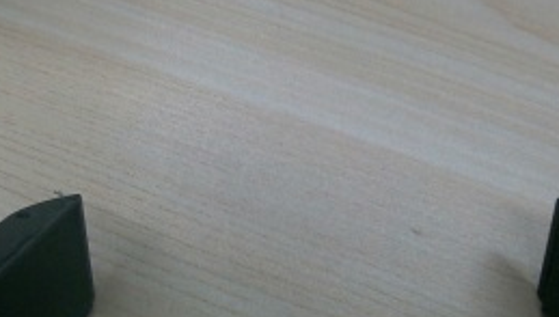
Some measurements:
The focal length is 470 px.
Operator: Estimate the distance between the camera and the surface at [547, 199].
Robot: About 0.111m
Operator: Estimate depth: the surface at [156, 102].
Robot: About 0.122m
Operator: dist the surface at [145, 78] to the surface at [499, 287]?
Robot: About 0.100m
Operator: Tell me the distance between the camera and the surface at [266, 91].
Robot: About 0.125m
